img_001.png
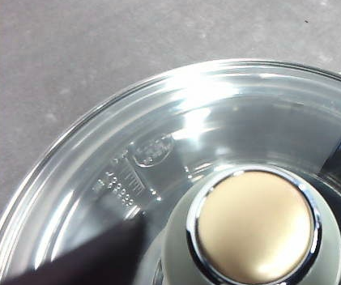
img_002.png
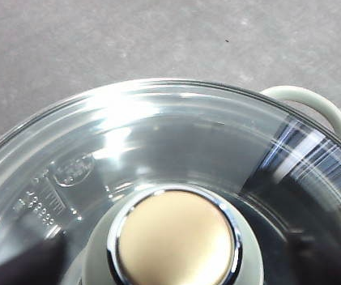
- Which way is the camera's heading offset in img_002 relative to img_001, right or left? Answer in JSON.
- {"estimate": "right"}
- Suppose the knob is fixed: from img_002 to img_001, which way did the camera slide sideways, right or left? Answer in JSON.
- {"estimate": "left"}
